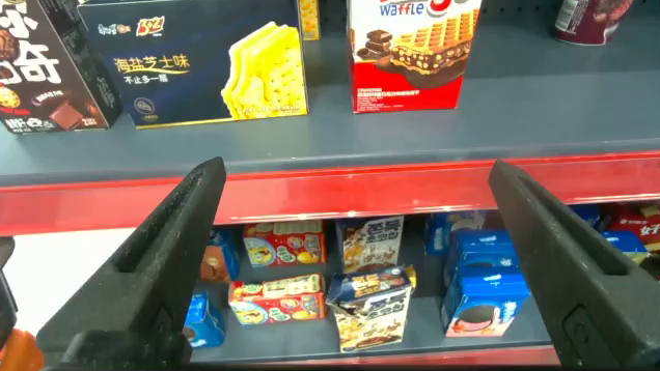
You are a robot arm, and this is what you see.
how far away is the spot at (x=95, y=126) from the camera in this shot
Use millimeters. 309 millimetres.
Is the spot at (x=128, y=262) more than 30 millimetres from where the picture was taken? Yes.
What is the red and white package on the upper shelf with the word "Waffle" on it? A box of waffle snacks
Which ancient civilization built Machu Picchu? Machu Picchu was built by the Inca.
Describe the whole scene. Two dark grey store-style shelves hold packaged snacks, with a shiny red strip along the front edge of the upper one. Larger boxes stand on top, while smaller red, blue and white packages sit below. Two dark gripper fingers reach in from the left and right.
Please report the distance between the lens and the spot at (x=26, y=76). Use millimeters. 271 millimetres.
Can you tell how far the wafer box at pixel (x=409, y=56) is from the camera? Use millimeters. 282 millimetres.
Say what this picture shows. A gripper with two dark fingers is in front of shelves stocked with boxed and packaged snacks.
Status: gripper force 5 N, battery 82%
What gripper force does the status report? 5 N
